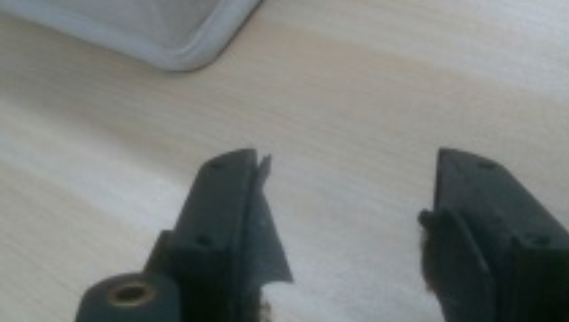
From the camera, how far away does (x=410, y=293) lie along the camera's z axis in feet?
0.433

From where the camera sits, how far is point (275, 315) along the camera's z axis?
0.440 feet

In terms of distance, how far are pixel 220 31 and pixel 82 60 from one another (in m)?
0.049

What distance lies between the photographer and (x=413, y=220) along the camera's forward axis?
14.2 cm

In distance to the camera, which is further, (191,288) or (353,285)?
(353,285)

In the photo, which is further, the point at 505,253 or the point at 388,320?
the point at 388,320

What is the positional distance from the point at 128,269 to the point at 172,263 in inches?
3.13

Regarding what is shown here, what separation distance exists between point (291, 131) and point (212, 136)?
22mm

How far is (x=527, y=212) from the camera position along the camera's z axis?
7.7cm

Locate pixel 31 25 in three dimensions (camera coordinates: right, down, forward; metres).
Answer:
(-0.089, -0.048, 0.208)

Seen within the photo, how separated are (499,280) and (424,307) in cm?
5.8

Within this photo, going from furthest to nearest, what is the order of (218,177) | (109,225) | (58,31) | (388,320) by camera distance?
1. (58,31)
2. (109,225)
3. (388,320)
4. (218,177)

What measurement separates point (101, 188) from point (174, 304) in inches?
4.05

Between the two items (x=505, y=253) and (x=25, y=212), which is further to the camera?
(x=25, y=212)

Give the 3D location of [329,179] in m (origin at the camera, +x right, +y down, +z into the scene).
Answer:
(0.012, 0.005, 0.152)

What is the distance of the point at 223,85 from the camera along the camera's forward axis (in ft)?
0.581

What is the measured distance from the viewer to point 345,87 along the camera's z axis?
0.169 m

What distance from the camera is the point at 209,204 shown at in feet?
0.271

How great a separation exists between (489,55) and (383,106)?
0.115 feet

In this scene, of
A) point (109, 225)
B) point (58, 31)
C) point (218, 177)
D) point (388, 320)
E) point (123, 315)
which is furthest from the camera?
point (58, 31)

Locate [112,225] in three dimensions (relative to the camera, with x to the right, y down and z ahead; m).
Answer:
(-0.045, 0.017, 0.156)

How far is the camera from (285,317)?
0.438 ft

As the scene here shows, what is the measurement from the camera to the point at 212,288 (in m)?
0.073
